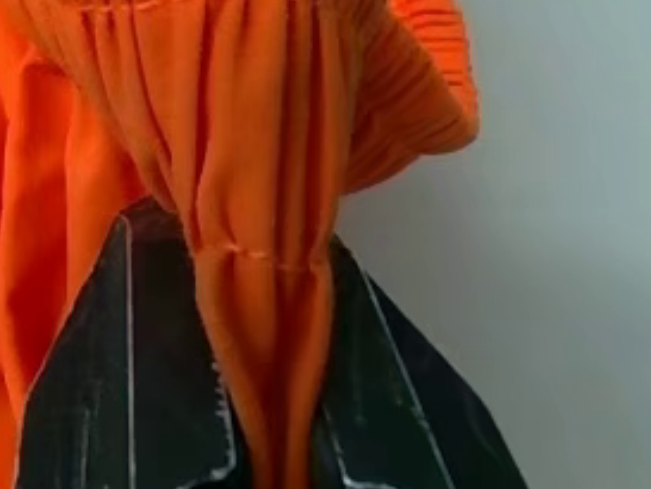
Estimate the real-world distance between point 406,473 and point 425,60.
roughly 38 millimeters
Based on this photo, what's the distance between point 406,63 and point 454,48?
roughly 30 millimeters
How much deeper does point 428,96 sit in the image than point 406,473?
roughly 25 millimeters
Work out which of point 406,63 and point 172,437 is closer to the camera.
point 172,437
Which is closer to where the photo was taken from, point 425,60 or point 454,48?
point 425,60
